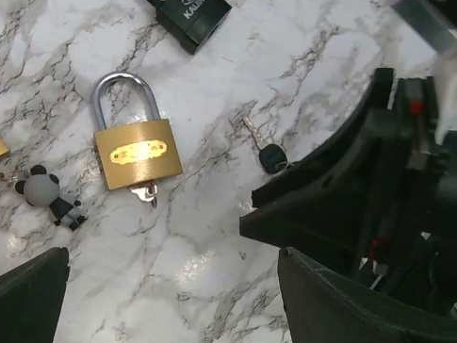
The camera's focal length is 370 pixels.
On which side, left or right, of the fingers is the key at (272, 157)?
Right, judging by the image.
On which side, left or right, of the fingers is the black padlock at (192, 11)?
Right, judging by the image.
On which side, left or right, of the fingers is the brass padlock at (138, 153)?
Left, judging by the image.
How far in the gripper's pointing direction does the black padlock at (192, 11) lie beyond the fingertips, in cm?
Roughly 26.3 cm.
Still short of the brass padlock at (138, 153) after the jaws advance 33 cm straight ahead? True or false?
false
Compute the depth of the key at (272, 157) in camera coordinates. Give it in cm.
I'd estimate 36.4 cm.
